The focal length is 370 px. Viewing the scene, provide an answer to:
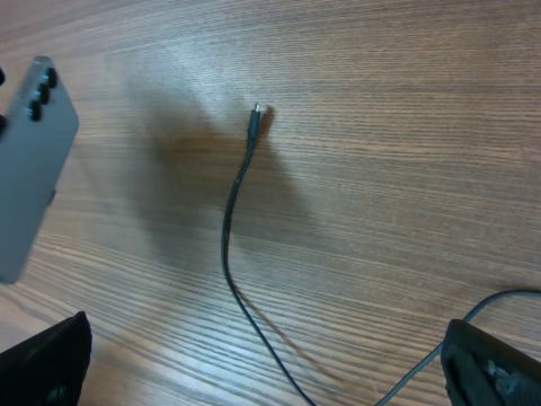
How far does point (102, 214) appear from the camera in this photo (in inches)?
16.82

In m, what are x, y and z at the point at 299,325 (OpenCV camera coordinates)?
(0.026, 0.110, 0.331)

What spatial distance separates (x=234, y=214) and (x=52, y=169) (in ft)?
0.513

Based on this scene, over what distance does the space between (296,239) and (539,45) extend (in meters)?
0.223

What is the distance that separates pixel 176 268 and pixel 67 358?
0.309m

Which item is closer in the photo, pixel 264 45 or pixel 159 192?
pixel 264 45

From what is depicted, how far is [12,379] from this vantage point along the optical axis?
0.066 metres

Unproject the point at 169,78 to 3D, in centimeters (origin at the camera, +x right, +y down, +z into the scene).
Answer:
(-10.3, -12.7, 37.1)

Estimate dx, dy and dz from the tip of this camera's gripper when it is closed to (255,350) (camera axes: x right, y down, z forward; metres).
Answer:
(-0.014, 0.107, 0.257)

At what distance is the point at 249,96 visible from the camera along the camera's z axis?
1.098 ft

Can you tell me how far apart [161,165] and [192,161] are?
0.131ft

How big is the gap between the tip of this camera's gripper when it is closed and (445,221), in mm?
223

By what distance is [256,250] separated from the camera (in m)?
0.343

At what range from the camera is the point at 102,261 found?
433 millimetres

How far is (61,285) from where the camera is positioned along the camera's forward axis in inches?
18.48

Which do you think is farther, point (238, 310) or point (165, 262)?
point (165, 262)

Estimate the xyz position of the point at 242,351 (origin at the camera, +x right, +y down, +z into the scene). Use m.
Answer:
(-0.027, 0.145, 0.358)

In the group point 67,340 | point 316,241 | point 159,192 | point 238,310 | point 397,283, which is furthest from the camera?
point 159,192

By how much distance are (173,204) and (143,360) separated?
187mm

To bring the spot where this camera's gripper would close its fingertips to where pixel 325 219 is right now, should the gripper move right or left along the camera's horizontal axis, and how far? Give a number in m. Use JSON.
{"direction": "right", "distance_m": 0.048}

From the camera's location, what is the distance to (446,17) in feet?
0.862

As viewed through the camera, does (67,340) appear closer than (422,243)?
Yes

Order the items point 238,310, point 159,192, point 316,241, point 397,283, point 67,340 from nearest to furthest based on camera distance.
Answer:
point 67,340 → point 397,283 → point 316,241 → point 238,310 → point 159,192

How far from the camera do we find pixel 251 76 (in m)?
0.332

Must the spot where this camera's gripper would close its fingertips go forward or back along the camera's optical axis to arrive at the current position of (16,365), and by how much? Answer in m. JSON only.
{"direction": "back", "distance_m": 0.028}

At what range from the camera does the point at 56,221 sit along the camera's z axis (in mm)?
463

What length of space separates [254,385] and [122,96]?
333mm
